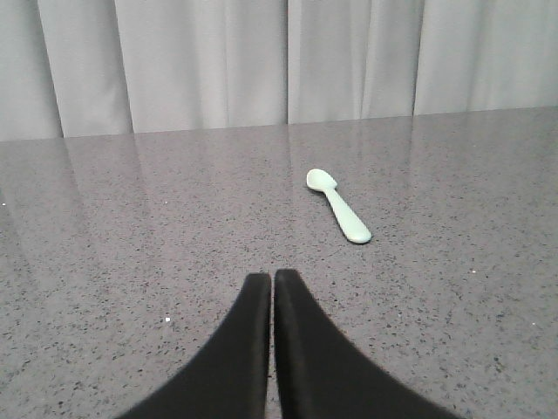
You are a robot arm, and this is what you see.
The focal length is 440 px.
distance from fingertips to the spoon (meters): 0.38
